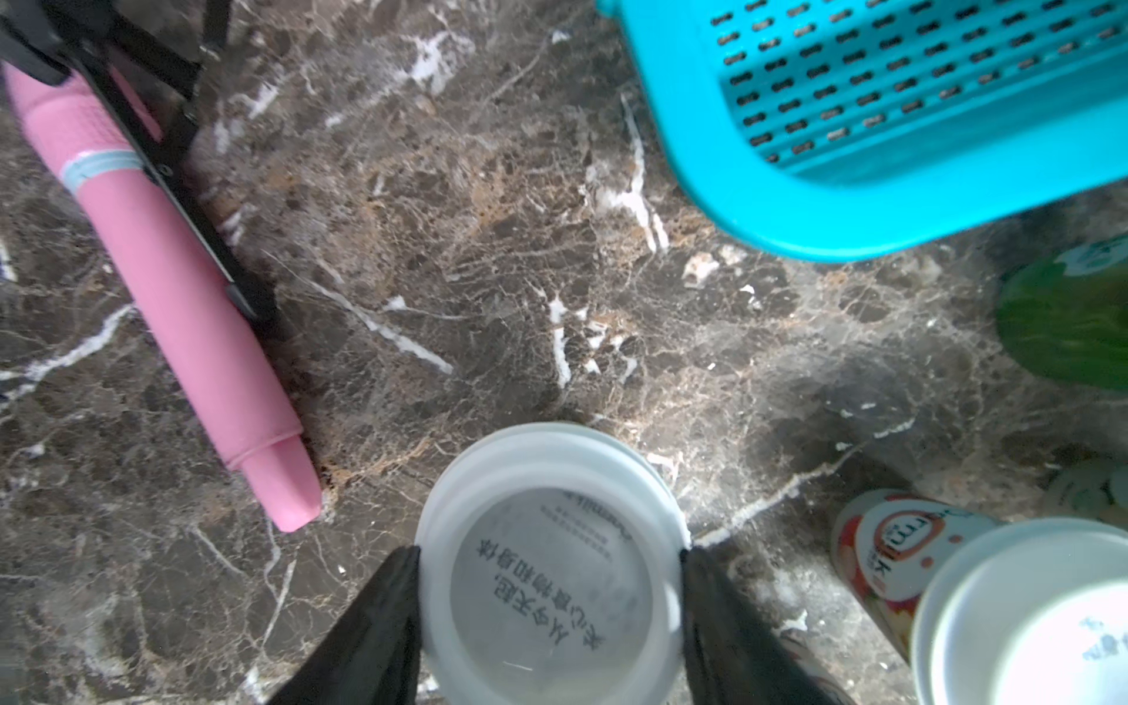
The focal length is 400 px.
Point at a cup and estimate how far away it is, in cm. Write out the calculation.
Location: (566, 618)
Opposite edges: (420, 564), (680, 564)
Span in the image = 680 - 420 = 260 px
Physical span ≈ 5.9 cm
Distance from the camera = focal length × physical span / span in the image = 400 × 5.9 / 260 = 9.1 cm
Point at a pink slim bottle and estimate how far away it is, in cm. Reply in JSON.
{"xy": [174, 280], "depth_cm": 17.4}
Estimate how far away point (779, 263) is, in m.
0.17
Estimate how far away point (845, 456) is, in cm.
16.9
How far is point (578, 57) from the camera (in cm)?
18.5
